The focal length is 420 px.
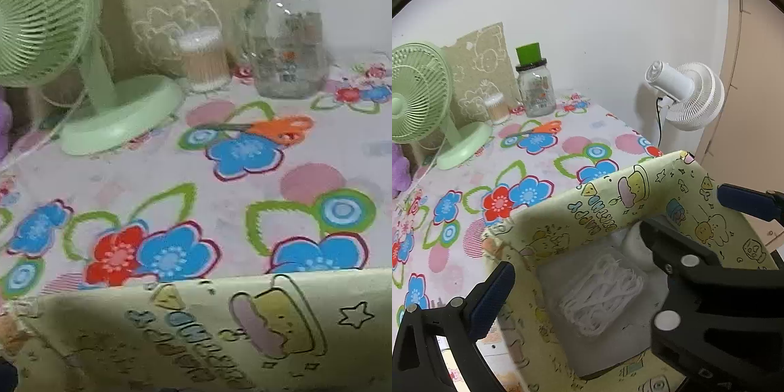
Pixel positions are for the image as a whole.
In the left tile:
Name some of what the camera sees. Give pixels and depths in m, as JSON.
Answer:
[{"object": "flowered tablecloth", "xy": [249, 204], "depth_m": 0.338}, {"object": "green desk fan", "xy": [12, 1], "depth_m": 0.343}, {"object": "yellow cartoon-print fabric box", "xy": [249, 339], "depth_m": 0.163}, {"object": "cotton-swab tub", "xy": [201, 58], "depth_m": 0.517}]

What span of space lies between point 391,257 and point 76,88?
1.813 feet

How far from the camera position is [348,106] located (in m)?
0.42

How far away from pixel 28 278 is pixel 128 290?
235 mm

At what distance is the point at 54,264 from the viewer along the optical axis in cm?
35.9

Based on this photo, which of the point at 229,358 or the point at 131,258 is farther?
the point at 131,258

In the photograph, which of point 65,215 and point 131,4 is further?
point 131,4

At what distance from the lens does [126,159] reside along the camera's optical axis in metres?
0.46

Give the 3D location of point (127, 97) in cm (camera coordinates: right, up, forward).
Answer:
(-9.6, 13.3, 54.5)

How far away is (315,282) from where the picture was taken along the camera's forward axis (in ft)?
0.47

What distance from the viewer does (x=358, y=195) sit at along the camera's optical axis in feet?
1.02

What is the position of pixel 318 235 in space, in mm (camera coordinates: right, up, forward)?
(88, -27, 290)

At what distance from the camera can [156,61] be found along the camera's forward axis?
0.61 meters

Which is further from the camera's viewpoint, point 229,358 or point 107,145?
point 107,145

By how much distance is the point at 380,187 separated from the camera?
31.1cm

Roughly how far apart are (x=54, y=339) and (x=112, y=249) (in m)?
0.16

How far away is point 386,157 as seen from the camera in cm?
33.8

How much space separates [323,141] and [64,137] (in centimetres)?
34.0
